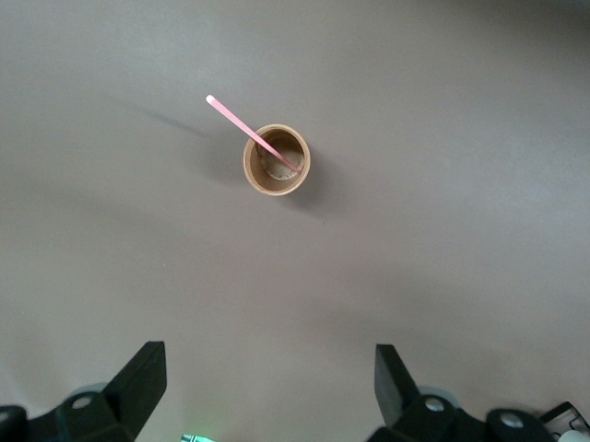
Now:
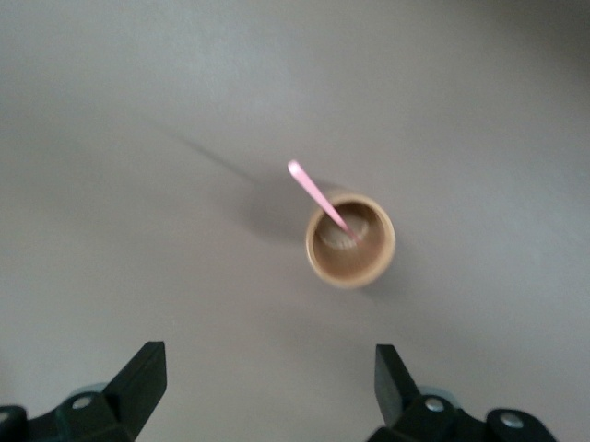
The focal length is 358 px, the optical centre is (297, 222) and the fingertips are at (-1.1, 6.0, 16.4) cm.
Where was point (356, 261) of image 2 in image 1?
[294, 183]
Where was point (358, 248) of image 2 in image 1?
[298, 176]
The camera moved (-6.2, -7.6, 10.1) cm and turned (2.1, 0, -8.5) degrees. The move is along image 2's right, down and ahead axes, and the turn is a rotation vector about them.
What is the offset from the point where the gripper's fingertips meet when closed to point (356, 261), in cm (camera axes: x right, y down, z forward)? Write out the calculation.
Same point in image 1: (294, 183)
Lens distortion: small
With the camera's turn undone = (294, 183) rotated by (-2.1, 0, 8.5) degrees = (299, 196)
Parallax in y = 196 − 261 = -65 px
Pixels from centre = 196 − 222 = -26 px
Depth = (focal length × move down − pixels from centre × move ahead) ÷ parallax = (358 × (-7.6) − (-26) × 10.1) ÷ (-65) = (-2720.8 − (-262.6)) ÷ (-65) = -2458.2 ÷ (-65) = 37.8 cm
Right of the camera = (x − centre x) × depth ÷ focal length = (356 − 297) × 37.8 ÷ 358 = 6.2 cm
Down from the camera = (y − centre y) × depth ÷ focal length = (261 − 222) × 37.8 ÷ 358 = 4.1 cm
Offset = (right, down, depth) − fingertips = (6.2, 4.1, 37.8) − (-1.1, 6.0, 16.4) = (7.3, -1.9, 21.4) cm
If I closed now, would that point be between the fingertips? no
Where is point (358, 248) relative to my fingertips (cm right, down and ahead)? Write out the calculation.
Same point in image 1: (298, 176)
Lens distortion: small
With the camera's turn undone = (298, 176) rotated by (-2.1, 0, 8.5) degrees = (304, 190)
Parallax in y = 190 − 248 = -58 px
Pixels from centre = 190 − 222 = -32 px
Depth = (focal length × move down − pixels from centre × move ahead) ÷ parallax = (358 × (-7.6) − (-32) × 10.1) ÷ (-58) = (-2720.8 − (-323.2)) ÷ (-58) = -2397.6 ÷ (-58) = 41.3 cm
Right of the camera = (x − centre x) × depth ÷ focal length = (358 − 297) × 41.3 ÷ 358 = 7.0 cm
Down from the camera = (y − centre y) × depth ÷ focal length = (248 − 222) × 41.3 ÷ 358 = 3.0 cm
Offset = (right, down, depth) − fingertips = (7.0, 3.0, 41.3) − (-1.1, 6.0, 16.4) = (8.1, -3.0, 24.9) cm
If I closed now, would that point be between the fingertips? no
